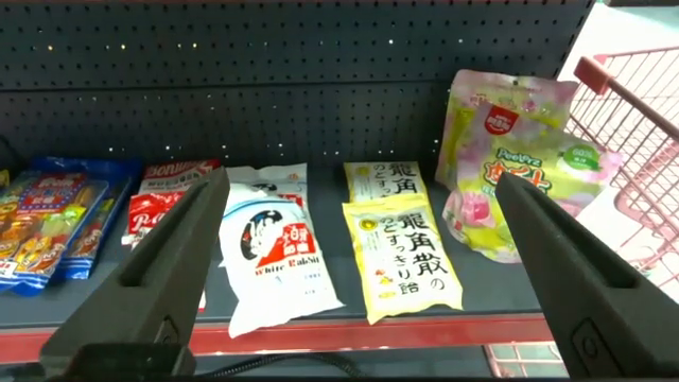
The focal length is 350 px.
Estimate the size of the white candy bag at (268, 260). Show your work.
Real span ≈ 18.5 cm
Endpoints: (248, 187), (286, 321)
Apparent span = √((286 − 248)² + (321 − 187)²) = 139 px
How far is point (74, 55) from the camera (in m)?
0.472
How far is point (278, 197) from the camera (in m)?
0.475
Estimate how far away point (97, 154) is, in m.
0.582
